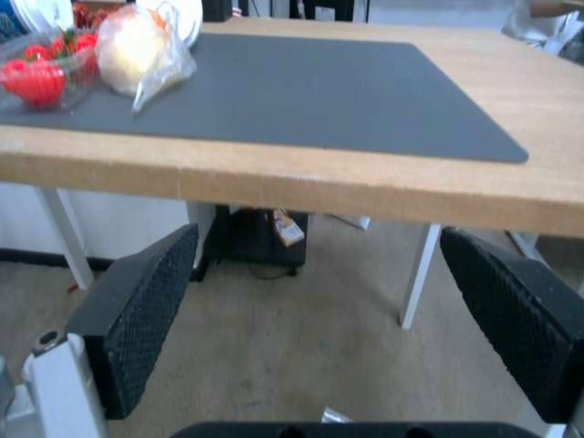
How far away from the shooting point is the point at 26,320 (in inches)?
40.44

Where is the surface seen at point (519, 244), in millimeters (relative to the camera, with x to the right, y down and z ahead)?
(1014, 80, 1302)

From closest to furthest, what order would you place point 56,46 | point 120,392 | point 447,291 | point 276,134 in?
point 120,392 → point 276,134 → point 56,46 → point 447,291

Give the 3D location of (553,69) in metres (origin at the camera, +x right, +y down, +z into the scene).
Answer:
(0.341, -0.149, 0.381)

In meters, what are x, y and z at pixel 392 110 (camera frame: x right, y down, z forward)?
(0.092, -0.076, 0.268)

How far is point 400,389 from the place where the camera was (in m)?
0.881

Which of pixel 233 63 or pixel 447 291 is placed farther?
pixel 447 291

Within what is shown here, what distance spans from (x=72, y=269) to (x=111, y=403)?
1.284 metres

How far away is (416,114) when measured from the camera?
26.0cm

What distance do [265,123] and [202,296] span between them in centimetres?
96.1

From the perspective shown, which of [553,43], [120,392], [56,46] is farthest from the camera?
[553,43]

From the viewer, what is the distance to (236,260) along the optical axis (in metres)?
1.180

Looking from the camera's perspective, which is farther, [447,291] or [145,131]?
[447,291]

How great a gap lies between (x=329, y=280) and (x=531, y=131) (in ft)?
3.231

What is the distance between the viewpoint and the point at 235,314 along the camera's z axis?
106.3 centimetres

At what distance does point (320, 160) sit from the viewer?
0.201 m

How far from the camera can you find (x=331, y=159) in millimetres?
201

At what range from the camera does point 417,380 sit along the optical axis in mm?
903

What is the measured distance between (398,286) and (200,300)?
2.540ft

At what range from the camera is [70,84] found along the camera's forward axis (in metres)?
0.269

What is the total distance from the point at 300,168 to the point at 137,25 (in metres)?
0.225

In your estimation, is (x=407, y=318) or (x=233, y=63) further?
(x=407, y=318)

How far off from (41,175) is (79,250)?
3.446ft
